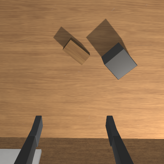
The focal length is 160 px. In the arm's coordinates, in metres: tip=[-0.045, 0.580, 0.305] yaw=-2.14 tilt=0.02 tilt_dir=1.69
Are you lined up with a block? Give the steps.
Block: pixel (76, 51)
Where the gripper would land: (76, 48)
Gap right in the image ~ 0.000 m
Gap up in the image ~ -0.007 m
Image right, in the arm's axes = (cos(yaw), sin(yaw)) = (cos(-2.14), sin(-2.14)) = (-0.539, -0.842)
Image up, in the arm's axes = (-sin(yaw), cos(yaw)) = (0.842, -0.539)
Move = gap right * image right + gap up * image up = 0.000 * (-0.539, -0.842) + (-0.007) * (0.842, -0.539) = (-0.006, 0.004) m
Goal = tip + move = (-0.045, 0.580) + (-0.006, 0.004) = (-0.051, 0.584) m
Length of the move = sqrt((-0.006)**2 + 0.004**2) = 0.007 m
Lined up (within 0.02 m)? 0.007 < 0.02, so yes
